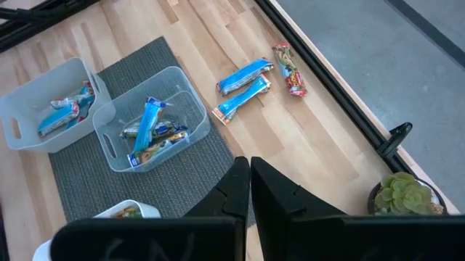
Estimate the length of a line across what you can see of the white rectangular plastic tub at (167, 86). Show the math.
True size ≈ 15.0 cm
Edge pixels: (129, 90), (169, 156)
Apparent size = √((169 - 129)² + (156 - 90)²) = 77 px
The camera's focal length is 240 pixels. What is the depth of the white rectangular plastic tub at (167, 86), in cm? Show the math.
Distance = focal length · true size / apparent size = 240 · 15.0 / 77 = 46.8 cm
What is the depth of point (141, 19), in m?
0.615
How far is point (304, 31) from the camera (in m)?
1.520
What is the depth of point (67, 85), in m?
0.540
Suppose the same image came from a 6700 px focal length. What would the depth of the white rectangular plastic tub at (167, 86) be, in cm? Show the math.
Distance = focal length · true size / apparent size = 6700 · 15.0 / 77 = 1305.2 cm
